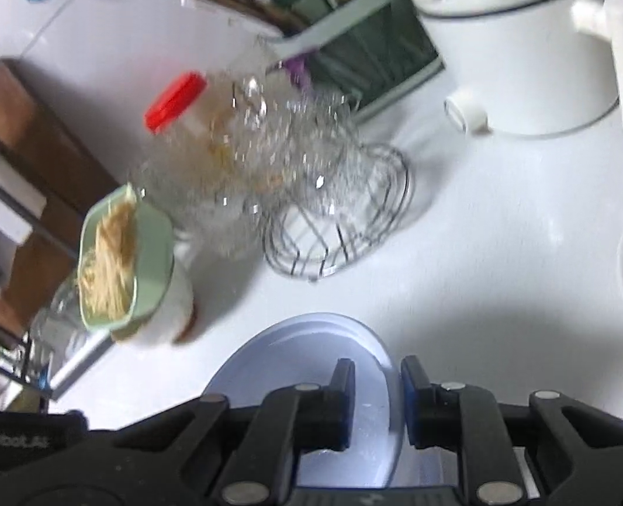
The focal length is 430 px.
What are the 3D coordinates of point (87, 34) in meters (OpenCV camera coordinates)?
(-0.293, -0.272, 0.446)

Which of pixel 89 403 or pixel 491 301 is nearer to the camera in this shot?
pixel 491 301

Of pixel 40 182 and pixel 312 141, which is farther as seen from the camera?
pixel 40 182

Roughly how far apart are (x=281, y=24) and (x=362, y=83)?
0.115 metres

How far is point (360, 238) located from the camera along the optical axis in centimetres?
37.7

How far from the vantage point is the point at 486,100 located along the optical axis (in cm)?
32.4

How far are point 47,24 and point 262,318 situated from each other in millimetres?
462

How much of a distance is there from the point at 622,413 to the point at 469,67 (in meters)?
0.272

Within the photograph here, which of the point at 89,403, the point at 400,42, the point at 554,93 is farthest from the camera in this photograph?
the point at 89,403

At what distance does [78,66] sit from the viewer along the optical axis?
468 mm

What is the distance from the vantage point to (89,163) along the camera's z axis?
497 millimetres

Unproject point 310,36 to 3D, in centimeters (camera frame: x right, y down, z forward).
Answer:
(-0.7, -22.4, 41.0)

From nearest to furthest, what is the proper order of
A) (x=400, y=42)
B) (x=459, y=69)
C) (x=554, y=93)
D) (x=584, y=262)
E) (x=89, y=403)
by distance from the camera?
(x=584, y=262), (x=554, y=93), (x=459, y=69), (x=400, y=42), (x=89, y=403)

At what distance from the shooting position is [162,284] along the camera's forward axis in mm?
399

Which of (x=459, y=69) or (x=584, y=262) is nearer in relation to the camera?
(x=584, y=262)

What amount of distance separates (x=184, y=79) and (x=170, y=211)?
0.545 feet

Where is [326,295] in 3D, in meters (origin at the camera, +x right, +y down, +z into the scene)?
(0.013, 0.036, 0.368)

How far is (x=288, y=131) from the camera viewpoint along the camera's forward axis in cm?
30.5

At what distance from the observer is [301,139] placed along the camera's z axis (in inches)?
12.16

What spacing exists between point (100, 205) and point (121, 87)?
0.178 metres

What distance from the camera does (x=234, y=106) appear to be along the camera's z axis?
1.304 ft

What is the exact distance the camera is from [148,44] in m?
0.476

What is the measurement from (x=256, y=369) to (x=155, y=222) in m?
0.263
